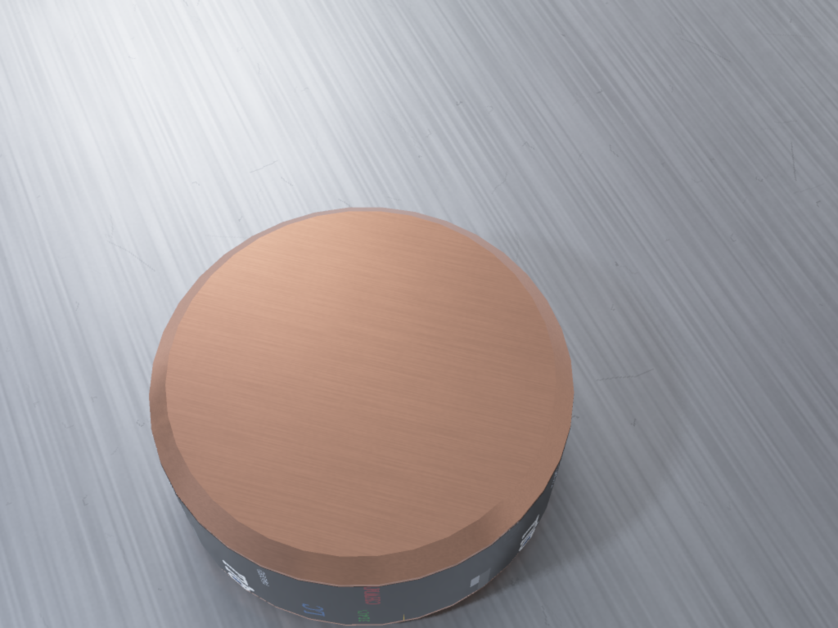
* **pixel x=155, y=138 or pixel x=369, y=253 nearer camera:** pixel x=369, y=253
* **distance from camera to the can near x=362, y=413:** 8.5 in
* **pixel x=389, y=289 depth (from camera):** 9.0 in
* **range to pixel x=561, y=311:** 10.5 in
* **range pixel x=389, y=289 to pixel x=448, y=60:** 4.1 in
* **pixel x=448, y=60 distance from lens:** 12.2 in
* **pixel x=415, y=271 camera range:** 9.1 in
* **straight-line distance pixel x=561, y=311 to pixel x=415, y=271:** 2.0 in
